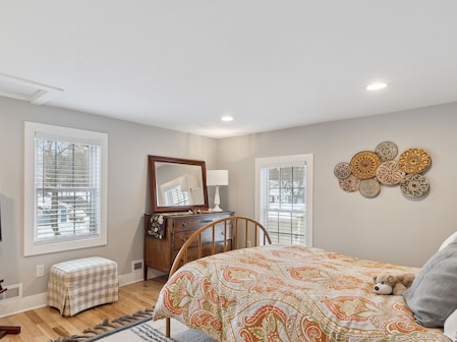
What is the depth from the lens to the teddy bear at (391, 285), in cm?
186.7
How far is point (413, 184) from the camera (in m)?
3.277
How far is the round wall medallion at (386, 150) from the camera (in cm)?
347.7
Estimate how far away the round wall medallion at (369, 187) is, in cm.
361.1
